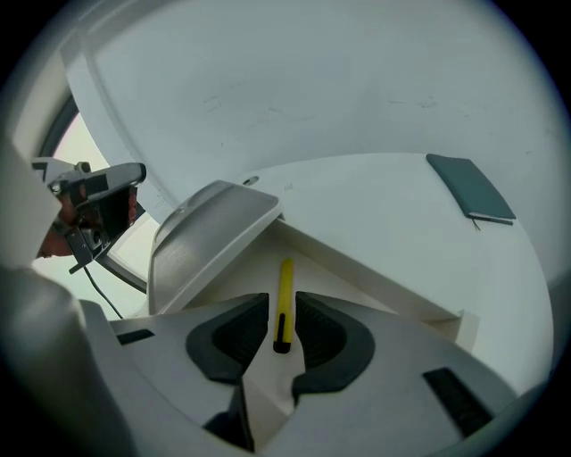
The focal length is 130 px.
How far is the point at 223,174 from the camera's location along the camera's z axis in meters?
0.51

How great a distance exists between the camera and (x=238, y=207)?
168 mm

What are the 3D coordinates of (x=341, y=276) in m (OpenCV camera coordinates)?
(0.065, 0.058, 0.146)

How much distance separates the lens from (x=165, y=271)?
13.2 centimetres

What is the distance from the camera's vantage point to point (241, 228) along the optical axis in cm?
13.5

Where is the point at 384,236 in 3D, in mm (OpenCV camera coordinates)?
(139, 14, 163)

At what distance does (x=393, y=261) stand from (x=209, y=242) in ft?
0.72

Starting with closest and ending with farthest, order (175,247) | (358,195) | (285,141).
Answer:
(175,247), (358,195), (285,141)

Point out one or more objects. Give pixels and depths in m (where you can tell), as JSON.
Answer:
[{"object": "open white box", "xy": [384, 290]}, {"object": "yellow utility knife", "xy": [285, 294], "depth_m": 0.150}]

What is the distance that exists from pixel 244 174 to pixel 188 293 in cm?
50.7

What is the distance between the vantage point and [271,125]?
0.47 m

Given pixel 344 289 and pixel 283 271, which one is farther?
pixel 283 271

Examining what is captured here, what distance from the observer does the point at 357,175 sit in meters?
0.28

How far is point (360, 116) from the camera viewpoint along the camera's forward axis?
477mm

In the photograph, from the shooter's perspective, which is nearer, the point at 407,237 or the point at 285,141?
the point at 407,237

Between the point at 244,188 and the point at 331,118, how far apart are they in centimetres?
63.3

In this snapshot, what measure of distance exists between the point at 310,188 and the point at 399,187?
0.19 meters

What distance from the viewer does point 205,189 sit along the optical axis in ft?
0.91
